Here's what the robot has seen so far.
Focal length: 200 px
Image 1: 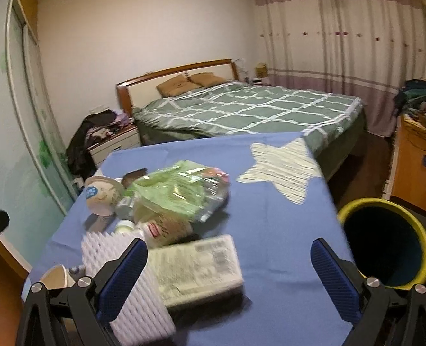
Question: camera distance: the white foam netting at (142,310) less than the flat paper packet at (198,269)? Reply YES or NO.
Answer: YES

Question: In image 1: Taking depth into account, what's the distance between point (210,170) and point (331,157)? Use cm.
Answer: Around 108.4 cm.

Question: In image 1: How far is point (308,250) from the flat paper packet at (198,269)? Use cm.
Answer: Close to 15.1 cm.

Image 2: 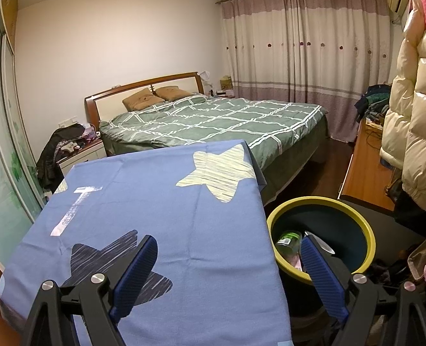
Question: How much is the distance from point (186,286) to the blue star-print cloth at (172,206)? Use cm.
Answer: The distance is about 18.3 cm.

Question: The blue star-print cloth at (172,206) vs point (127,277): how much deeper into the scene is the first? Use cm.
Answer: by 30.8 cm

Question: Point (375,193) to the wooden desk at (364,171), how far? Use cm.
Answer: Approximately 18.3 cm.

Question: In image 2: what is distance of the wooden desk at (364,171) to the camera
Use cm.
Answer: It's about 71.8 cm away.

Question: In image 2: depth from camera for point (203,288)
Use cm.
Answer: 22.0 cm, roughly.

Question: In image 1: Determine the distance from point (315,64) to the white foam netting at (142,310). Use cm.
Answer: approx 335.7 cm

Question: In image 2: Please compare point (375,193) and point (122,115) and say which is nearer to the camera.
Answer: Point (375,193) is in front.

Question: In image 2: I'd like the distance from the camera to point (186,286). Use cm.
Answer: It's about 22.4 cm away.

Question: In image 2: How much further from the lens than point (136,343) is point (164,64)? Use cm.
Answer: It's 249.2 cm deeper.

